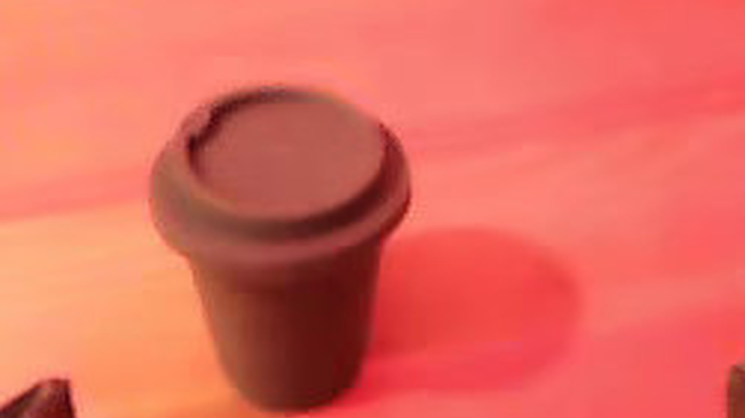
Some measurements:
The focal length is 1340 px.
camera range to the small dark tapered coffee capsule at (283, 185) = 6.7 inches
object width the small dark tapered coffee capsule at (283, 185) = 1.3 inches
